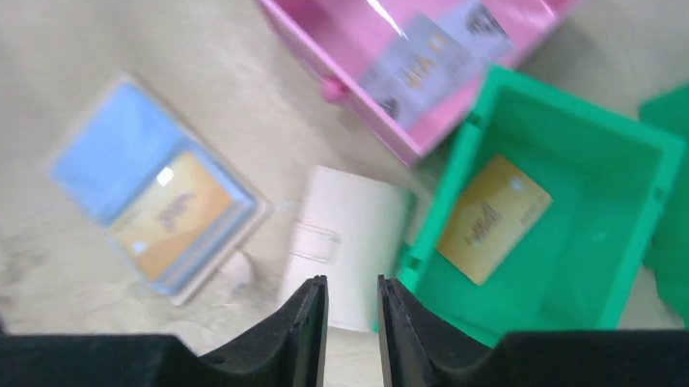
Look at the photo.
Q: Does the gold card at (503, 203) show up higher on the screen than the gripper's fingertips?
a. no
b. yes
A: b.
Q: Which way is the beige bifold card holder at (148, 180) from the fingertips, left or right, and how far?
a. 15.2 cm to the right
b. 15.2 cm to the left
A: b.
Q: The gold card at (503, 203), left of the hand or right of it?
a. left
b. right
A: b.
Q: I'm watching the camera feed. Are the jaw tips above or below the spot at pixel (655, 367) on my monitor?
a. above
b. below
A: a.
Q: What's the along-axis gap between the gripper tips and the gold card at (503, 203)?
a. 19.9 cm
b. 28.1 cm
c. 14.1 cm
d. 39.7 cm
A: c.
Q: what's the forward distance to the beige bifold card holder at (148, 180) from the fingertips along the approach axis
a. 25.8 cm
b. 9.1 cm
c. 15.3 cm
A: c.
